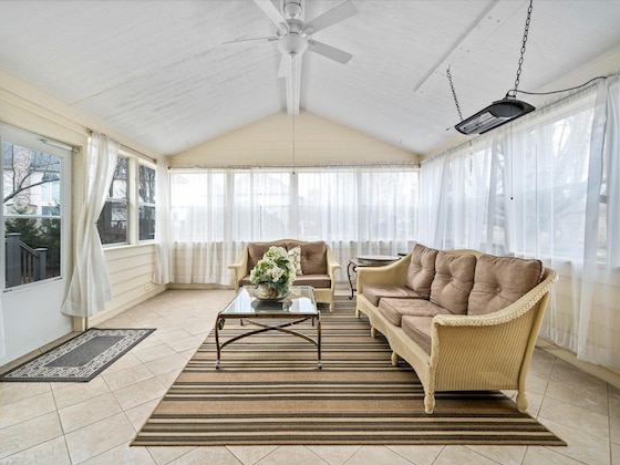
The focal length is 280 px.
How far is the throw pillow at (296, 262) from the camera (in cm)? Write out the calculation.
Edges: (295, 246), (297, 275)
Real size ~ 31.2 cm
Apparent size = sqrt((297 - 295)**2 + (275 - 246)**2) = 29 px
Depth = focal length * real size / apparent size = 280 * 31.2 / 29 = 301.2 cm
